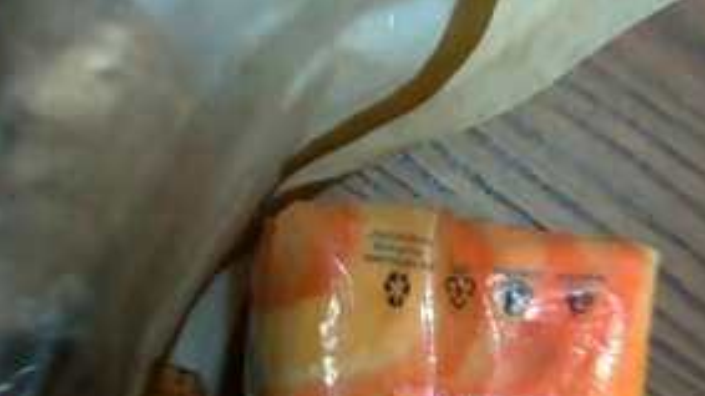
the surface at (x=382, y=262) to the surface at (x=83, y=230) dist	36 mm
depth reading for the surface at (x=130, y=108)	97 mm
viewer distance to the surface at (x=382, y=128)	119 mm
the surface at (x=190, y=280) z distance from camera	103 mm
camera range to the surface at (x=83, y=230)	92 mm
